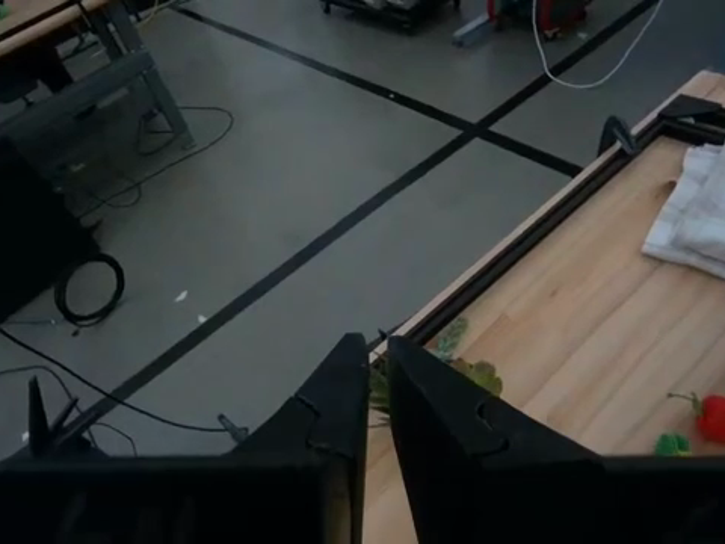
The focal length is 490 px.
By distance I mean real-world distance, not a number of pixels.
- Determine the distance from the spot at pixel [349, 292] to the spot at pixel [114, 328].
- 1.01 m
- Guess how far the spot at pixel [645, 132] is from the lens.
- 0.79 m
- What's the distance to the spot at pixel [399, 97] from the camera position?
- 2.71 m
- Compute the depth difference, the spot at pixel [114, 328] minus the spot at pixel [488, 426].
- 1.91 m
